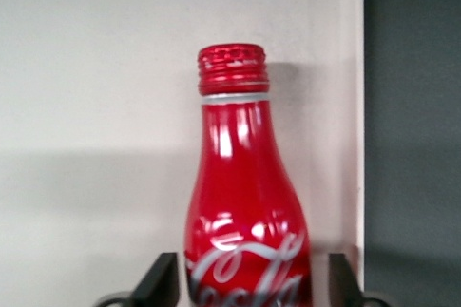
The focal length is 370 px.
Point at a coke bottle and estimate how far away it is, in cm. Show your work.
Position in the image: (248, 228)
Edges: (188, 211), (300, 205)
Size in pixels = √((300 − 188)² + (211 − 205)²) = 112 px
True size ≈ 4.5 cm
Distance = focal length × true size ÷ size in pixels = 370 × 4.5 ÷ 112 = 14.9 cm
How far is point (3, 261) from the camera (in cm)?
20.1
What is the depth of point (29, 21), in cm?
19.1
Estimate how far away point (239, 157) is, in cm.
14.0
